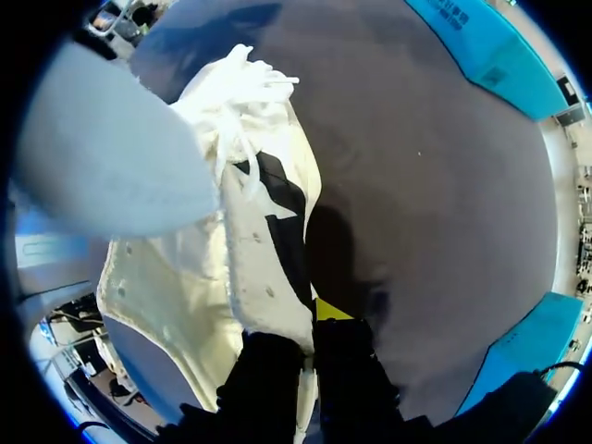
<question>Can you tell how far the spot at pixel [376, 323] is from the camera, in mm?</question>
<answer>Estimated at 157 mm.</answer>
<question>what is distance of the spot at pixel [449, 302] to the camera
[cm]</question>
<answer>16 cm.</answer>
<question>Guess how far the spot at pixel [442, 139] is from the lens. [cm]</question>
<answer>That's 15 cm.</answer>
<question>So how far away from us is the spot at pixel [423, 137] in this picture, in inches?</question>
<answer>Around 6 in.</answer>
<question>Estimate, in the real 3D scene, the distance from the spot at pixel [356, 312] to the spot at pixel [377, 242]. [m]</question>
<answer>They're about 0.06 m apart.</answer>
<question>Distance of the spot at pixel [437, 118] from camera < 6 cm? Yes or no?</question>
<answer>No.</answer>
